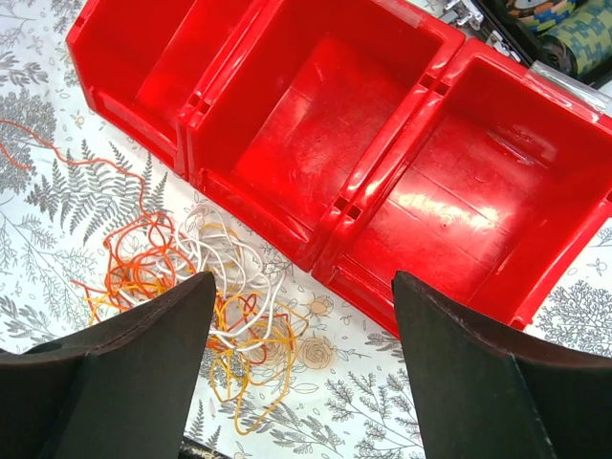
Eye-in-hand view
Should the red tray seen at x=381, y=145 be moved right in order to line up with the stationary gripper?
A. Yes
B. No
B
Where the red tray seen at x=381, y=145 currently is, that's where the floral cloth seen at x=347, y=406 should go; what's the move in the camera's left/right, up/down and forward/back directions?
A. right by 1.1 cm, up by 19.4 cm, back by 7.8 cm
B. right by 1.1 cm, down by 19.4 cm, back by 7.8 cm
A
